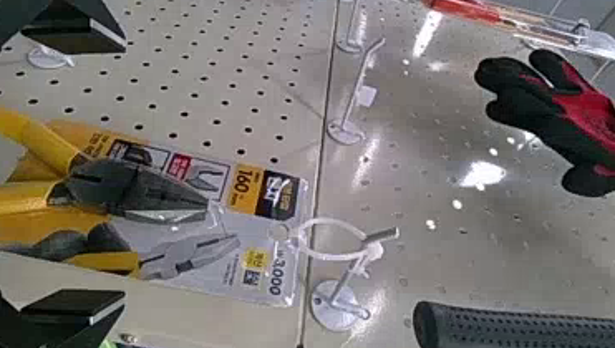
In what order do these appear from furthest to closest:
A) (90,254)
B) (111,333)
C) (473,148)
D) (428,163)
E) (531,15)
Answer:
1. (531,15)
2. (473,148)
3. (428,163)
4. (111,333)
5. (90,254)

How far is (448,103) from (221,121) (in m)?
0.273

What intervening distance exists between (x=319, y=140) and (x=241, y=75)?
11.4 centimetres

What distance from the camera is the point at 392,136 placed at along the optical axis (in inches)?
14.38

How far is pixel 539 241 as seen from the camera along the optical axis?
317 mm

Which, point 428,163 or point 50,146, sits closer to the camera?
point 50,146

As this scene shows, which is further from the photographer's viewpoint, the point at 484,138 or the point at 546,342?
the point at 484,138

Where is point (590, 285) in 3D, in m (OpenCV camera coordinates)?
(0.229, 0.091, 0.297)

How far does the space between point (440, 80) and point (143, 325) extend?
16.82 inches

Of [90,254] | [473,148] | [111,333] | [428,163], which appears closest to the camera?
[90,254]

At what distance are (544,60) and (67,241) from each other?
0.377 metres

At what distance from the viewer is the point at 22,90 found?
289 mm

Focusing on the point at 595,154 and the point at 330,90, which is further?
the point at 330,90

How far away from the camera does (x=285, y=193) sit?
187 millimetres

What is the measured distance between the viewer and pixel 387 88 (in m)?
0.423

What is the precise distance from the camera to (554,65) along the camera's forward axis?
0.317 metres

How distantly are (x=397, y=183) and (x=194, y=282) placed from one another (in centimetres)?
21.6

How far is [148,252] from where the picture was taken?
153 mm

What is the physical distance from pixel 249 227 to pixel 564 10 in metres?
2.268

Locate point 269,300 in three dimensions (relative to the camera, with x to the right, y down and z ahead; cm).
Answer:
(-1.7, 5.6, 15.6)

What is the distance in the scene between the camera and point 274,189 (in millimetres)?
186

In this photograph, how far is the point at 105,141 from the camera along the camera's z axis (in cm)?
17.4

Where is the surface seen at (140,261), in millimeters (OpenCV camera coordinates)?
(-72, 37, 150)
